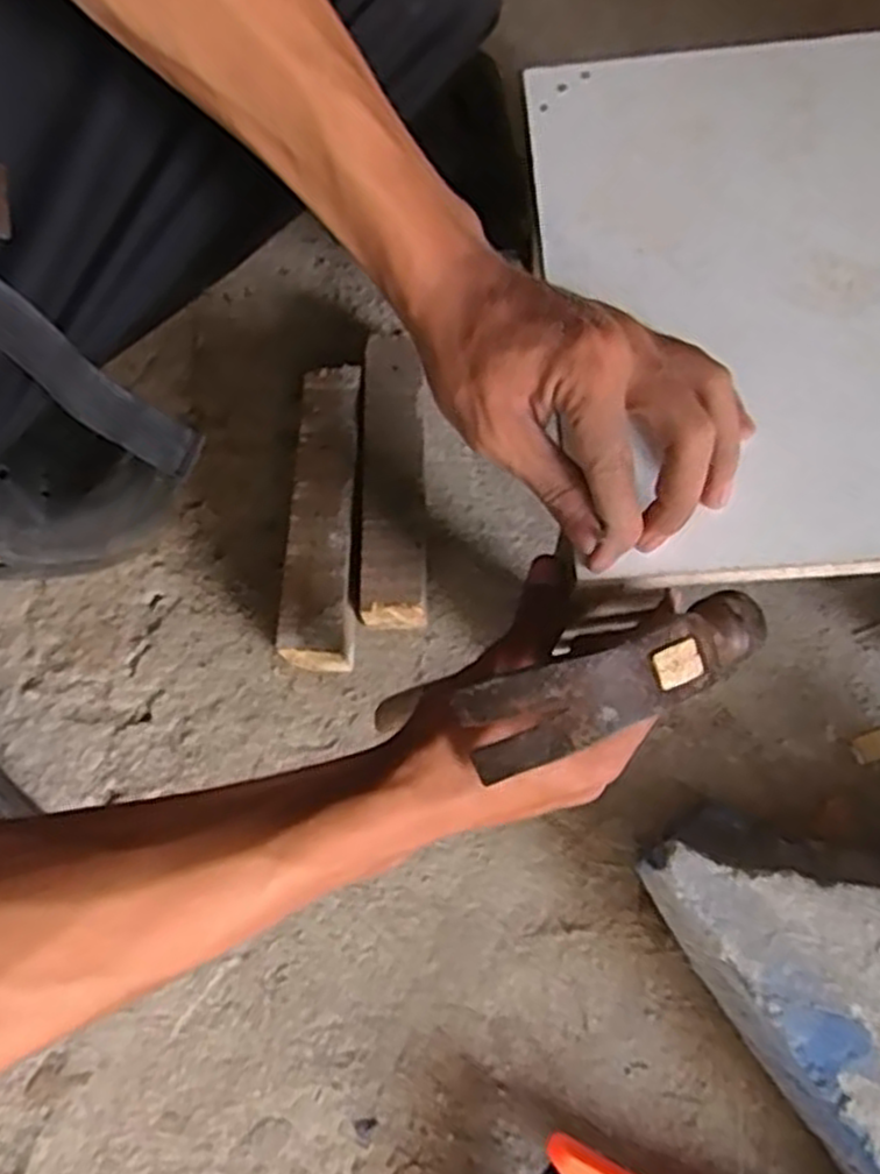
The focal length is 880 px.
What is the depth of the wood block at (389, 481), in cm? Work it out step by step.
Endpoints: (392, 334), (392, 630)
Physical size ≈ 19.5 cm
Apparent size = 630 − 334 = 296 px
Distance from the camera = focal length × physical size ÷ apparent size = 880 × 19.5 ÷ 296 = 58.0 cm
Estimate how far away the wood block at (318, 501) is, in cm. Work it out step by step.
Endpoints: (333, 367), (312, 672)
Physical size ≈ 20.0 cm
Apparent size = √((333 − 312)² + (672 − 367)²) = 306 px
Distance from the camera = focal length × physical size ÷ apparent size = 880 × 20.0 ÷ 306 = 57.5 cm
